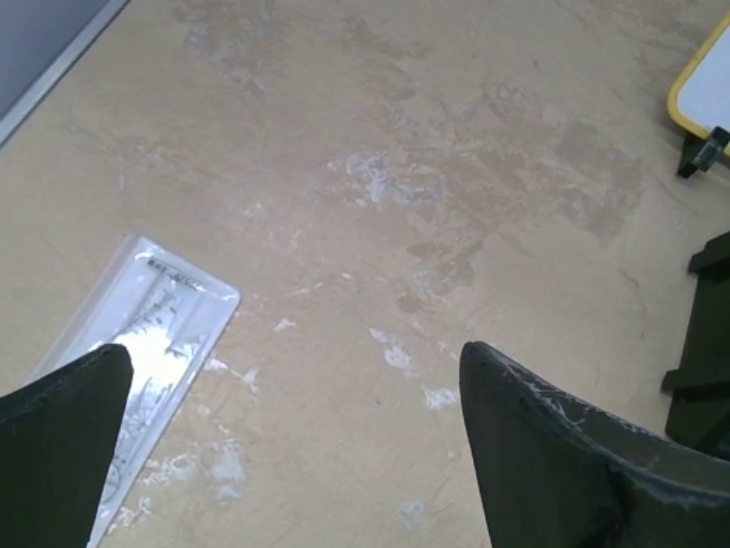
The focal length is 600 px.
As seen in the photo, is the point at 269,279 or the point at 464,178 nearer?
the point at 269,279

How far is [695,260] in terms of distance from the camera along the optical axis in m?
0.43

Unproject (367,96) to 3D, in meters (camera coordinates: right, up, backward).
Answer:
(0.001, 0.128, -0.432)

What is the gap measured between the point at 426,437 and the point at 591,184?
0.22m

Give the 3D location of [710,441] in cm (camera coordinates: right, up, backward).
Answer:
(19.6, -9.5, -35.5)

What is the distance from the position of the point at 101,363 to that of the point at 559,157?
0.39 meters

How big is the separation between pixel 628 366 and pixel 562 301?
6.0cm

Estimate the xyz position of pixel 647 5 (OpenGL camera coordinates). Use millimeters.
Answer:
(235, 224, -507)

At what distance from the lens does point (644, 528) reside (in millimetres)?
69

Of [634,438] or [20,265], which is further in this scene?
[20,265]

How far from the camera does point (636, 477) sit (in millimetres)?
71

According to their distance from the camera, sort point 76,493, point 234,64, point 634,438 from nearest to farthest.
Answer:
point 634,438 < point 76,493 < point 234,64

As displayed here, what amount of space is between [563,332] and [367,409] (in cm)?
14.3

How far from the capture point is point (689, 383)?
386 mm

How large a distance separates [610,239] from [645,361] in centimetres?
8.7

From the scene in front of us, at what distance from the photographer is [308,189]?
0.40 metres

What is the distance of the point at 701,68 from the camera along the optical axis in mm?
432

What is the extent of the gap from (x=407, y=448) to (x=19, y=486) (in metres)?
0.30

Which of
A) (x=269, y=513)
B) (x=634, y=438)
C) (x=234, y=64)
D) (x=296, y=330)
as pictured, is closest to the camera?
(x=634, y=438)

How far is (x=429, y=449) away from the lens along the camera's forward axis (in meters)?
0.37

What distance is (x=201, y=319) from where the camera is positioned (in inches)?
14.30

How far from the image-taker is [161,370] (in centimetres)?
35.0

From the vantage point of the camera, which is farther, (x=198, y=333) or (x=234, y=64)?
(x=234, y=64)
